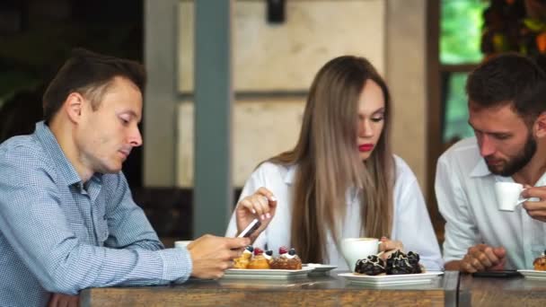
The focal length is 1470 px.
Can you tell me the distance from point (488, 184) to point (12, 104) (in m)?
4.14

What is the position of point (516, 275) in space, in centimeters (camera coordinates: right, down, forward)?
(67, 34, 407)

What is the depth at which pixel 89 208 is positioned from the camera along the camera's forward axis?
4139 millimetres

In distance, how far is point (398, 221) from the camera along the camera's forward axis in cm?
505

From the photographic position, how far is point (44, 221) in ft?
11.9

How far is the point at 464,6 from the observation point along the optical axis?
323 inches

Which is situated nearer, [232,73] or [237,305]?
[237,305]

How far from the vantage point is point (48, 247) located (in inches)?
140

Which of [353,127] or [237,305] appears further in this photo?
[353,127]

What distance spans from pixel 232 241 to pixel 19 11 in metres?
5.76

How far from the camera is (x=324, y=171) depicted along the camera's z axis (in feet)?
16.2

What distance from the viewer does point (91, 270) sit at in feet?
11.6

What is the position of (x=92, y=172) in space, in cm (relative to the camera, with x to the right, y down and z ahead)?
(-50, 5, 410)

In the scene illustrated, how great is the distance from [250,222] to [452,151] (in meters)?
1.12

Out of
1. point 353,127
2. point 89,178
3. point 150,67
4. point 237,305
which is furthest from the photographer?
point 150,67

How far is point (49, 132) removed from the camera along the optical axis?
13.2 feet

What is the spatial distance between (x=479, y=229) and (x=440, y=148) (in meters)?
3.06

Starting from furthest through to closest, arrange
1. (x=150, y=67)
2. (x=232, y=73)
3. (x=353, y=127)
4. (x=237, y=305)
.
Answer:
1. (x=150, y=67)
2. (x=232, y=73)
3. (x=353, y=127)
4. (x=237, y=305)

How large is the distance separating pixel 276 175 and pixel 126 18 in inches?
164

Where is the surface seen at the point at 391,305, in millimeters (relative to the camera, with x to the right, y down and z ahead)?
(273, 350, 3379)

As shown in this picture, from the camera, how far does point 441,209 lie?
5282 millimetres

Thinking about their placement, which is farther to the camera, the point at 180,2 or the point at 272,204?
the point at 180,2

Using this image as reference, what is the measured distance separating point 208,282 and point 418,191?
1554mm
